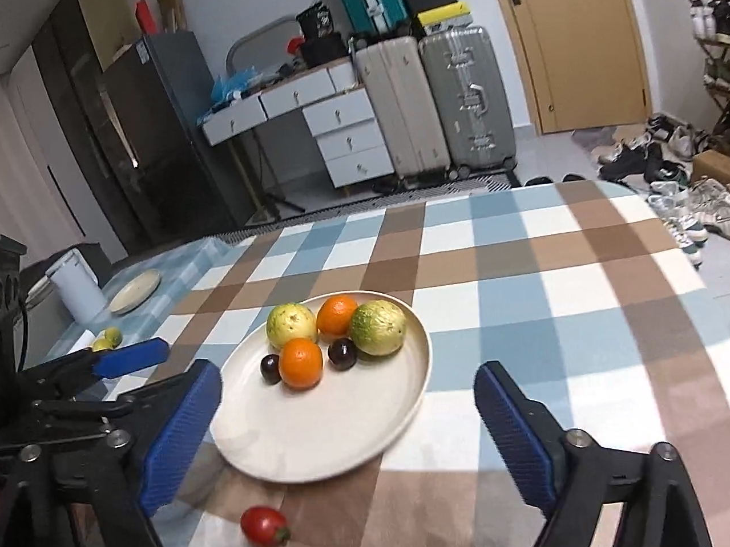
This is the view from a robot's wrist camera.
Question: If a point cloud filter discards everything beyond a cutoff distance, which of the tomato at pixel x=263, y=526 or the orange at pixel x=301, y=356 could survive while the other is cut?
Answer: The tomato.

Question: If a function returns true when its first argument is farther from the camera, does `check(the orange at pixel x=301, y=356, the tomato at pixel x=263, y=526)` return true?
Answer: Yes.

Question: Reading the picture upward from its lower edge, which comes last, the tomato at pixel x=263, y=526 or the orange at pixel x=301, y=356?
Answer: The orange.

